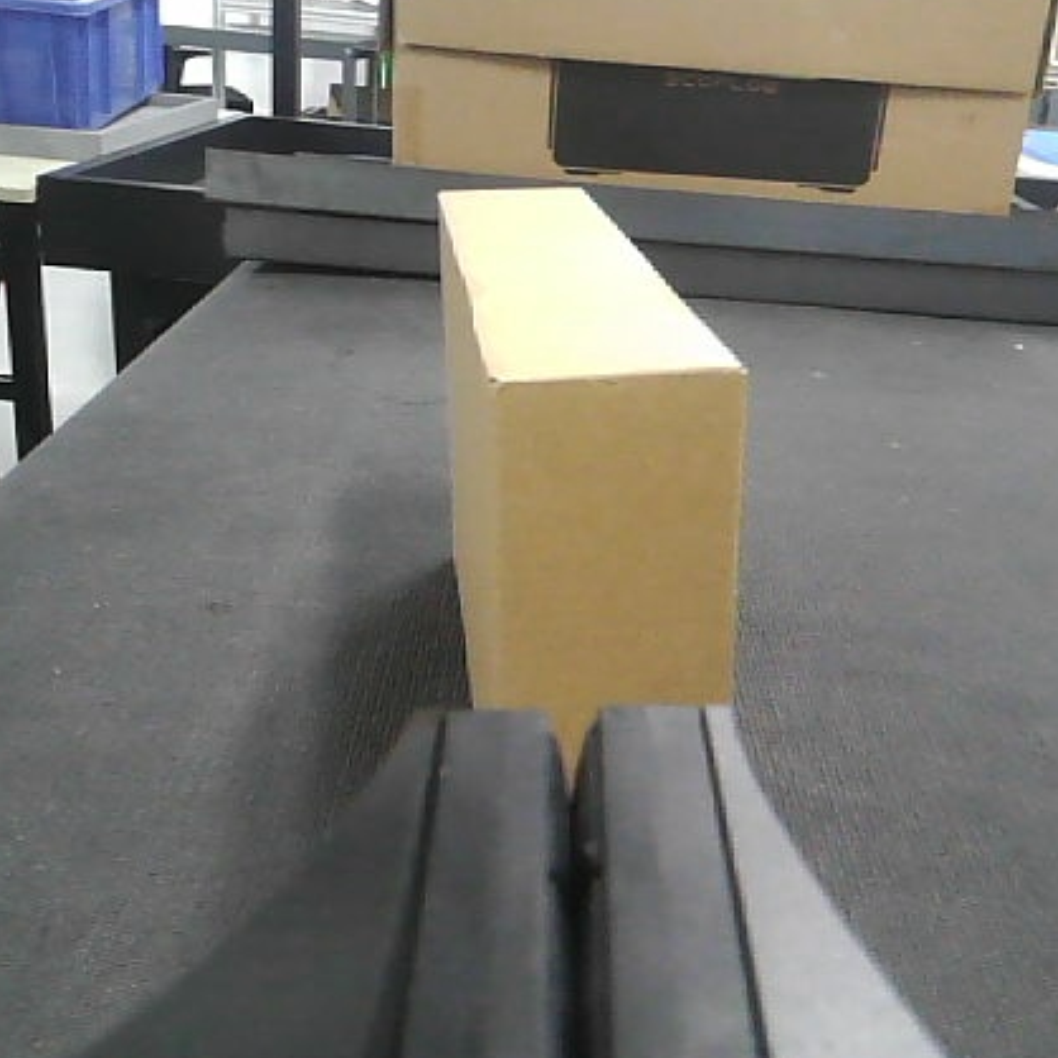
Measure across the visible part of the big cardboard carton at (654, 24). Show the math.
True size: about 47.4 cm
Opposite edges: (396, 2), (1044, 58)
Size in pixels = sqrt((1044 - 396)^2 + (58 - 2)^2) = 650 px
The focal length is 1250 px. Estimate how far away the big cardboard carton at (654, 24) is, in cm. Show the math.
Depth = focal length * true size / size in pixels = 1250 * 47.4 / 650 = 91.2 cm
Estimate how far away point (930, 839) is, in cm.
37.5
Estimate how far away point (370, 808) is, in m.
0.10
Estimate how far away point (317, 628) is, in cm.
45.5
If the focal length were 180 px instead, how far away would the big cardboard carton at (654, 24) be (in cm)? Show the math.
Depth = focal length * true size / size in pixels = 180 * 47.4 / 650 = 13.1 cm
